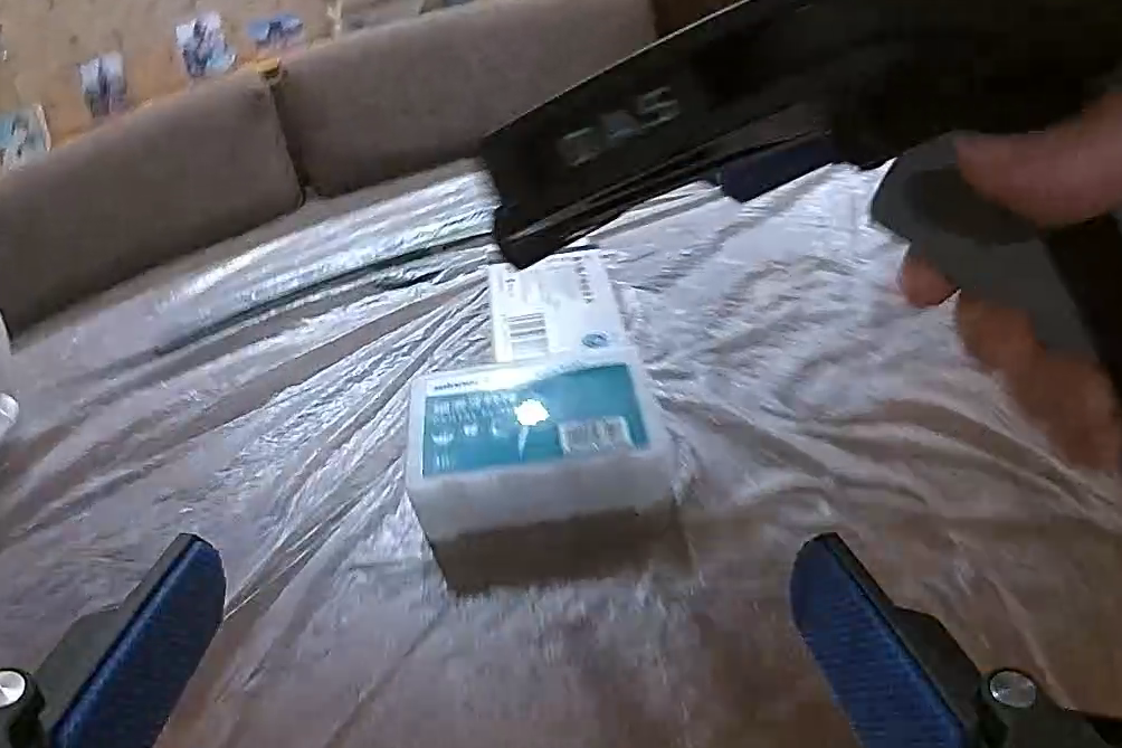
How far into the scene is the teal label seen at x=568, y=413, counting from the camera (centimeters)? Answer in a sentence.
Looking through the camera, the teal label seen at x=568, y=413 is about 20.1 cm away.

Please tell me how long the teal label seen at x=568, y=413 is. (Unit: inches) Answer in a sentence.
The estimate for the length of the teal label seen at x=568, y=413 is 2.5 in.

